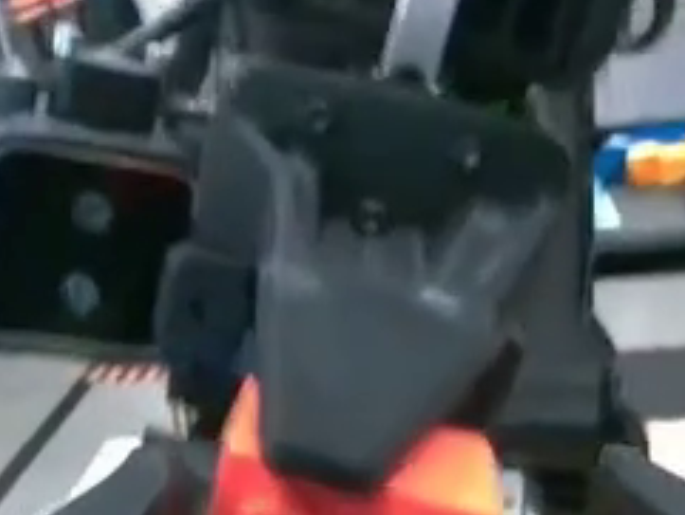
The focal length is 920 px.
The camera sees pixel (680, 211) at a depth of 90.1 cm.
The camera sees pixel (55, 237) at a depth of 18.9 cm.
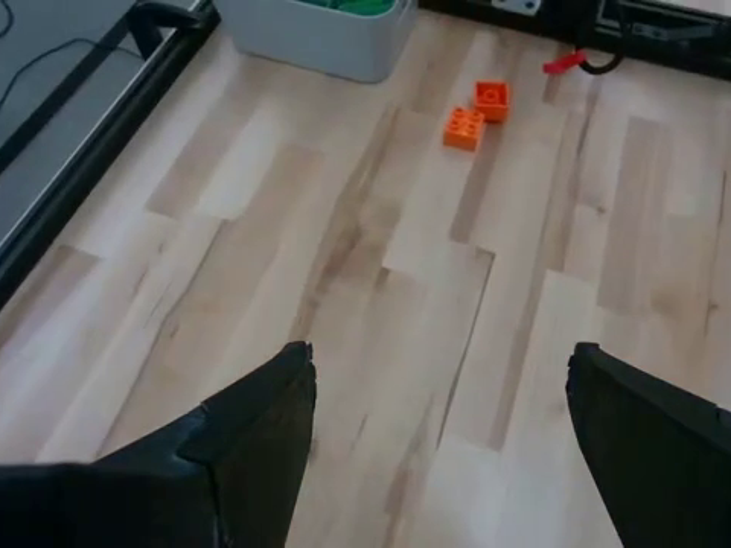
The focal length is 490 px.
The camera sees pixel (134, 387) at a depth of 37.7 cm.
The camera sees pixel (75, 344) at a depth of 39.5 cm.
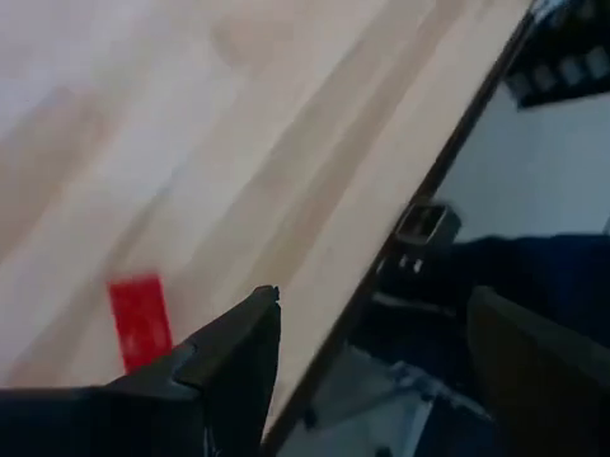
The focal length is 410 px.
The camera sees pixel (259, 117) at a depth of 32.8 cm.
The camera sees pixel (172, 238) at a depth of 30.5 cm.
